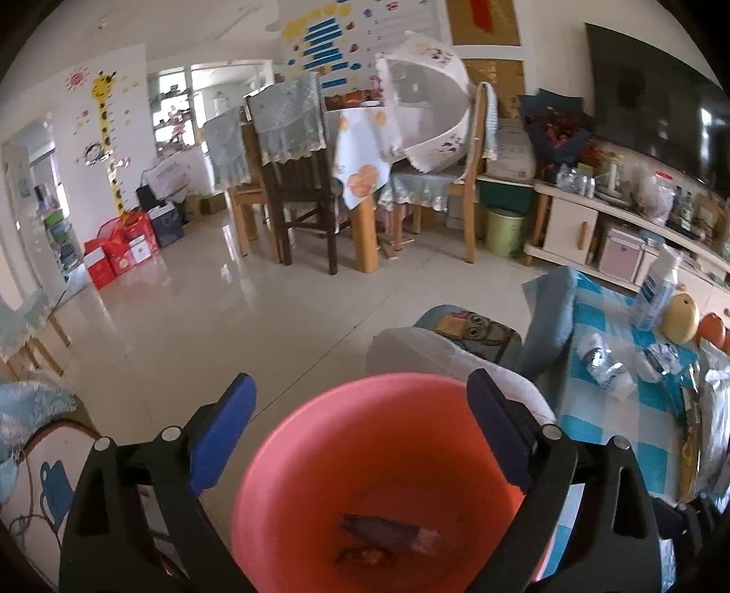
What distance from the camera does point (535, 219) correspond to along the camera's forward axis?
1.209 m

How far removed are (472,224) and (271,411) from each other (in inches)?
47.13

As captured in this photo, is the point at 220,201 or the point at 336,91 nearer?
the point at 336,91

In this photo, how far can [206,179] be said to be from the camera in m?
2.623

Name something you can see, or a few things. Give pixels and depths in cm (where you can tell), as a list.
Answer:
- padded stool (474, 328): 59.6 cm
- pink bucket (378, 479): 24.4 cm
- upright bottle (656, 288)
- yellow fruit (680, 315)
- table (360, 182): 110.4 cm
- crumpled plastic bottle (607, 364)

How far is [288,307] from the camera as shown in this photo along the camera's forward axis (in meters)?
1.211

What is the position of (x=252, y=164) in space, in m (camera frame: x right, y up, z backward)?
(-0.518, 0.640, -1.171)

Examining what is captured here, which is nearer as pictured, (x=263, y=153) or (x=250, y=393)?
(x=250, y=393)

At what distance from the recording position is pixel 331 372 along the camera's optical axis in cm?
88.9

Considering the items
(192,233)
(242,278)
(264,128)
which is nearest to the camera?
(264,128)

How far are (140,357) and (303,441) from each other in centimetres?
129.0

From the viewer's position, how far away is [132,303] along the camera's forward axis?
142.6 centimetres

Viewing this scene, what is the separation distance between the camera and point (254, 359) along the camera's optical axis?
0.968m

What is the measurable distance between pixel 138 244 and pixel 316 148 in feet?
6.943

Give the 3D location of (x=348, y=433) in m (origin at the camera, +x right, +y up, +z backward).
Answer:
(-0.010, -0.119, -0.225)

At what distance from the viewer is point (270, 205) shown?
4.402ft

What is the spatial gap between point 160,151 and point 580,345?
338.8cm

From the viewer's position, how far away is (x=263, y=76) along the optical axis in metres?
3.265
